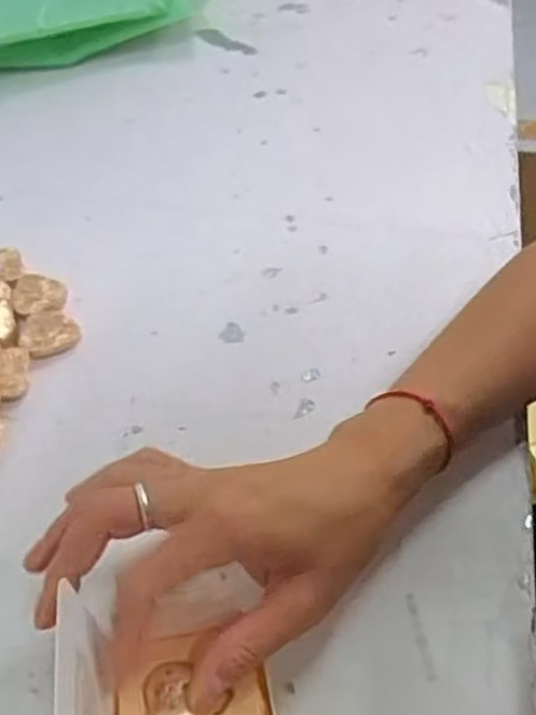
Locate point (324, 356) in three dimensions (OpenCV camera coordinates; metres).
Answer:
(0.034, -0.001, 0.473)

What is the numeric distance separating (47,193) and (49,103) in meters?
0.112

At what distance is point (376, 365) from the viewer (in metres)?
0.469

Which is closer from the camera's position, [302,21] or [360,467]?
[360,467]

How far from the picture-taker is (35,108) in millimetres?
643

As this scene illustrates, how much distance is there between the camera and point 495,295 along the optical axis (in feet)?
1.385

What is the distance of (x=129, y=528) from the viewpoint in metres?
0.317

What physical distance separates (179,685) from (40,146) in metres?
0.429

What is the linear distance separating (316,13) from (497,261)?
0.359 m

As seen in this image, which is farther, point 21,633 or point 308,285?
point 308,285

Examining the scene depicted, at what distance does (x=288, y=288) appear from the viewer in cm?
51.2

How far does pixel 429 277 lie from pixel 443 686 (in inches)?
10.03

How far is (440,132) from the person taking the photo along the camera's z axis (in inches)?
24.42

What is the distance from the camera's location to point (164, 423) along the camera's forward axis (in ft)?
1.473

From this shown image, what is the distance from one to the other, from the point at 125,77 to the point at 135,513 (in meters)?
0.464

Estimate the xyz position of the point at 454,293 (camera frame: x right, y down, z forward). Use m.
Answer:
(0.119, -0.041, 0.500)

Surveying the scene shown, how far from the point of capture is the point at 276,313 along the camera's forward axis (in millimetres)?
498

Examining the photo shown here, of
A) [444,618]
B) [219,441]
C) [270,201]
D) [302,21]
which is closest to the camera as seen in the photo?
[444,618]

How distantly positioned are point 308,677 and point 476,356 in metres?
0.169

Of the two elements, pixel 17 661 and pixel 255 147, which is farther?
pixel 255 147

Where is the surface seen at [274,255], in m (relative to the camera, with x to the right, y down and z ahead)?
(0.005, -0.069, 0.533)

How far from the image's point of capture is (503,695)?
34.8 centimetres

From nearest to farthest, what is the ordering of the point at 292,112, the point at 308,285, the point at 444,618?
the point at 444,618
the point at 308,285
the point at 292,112
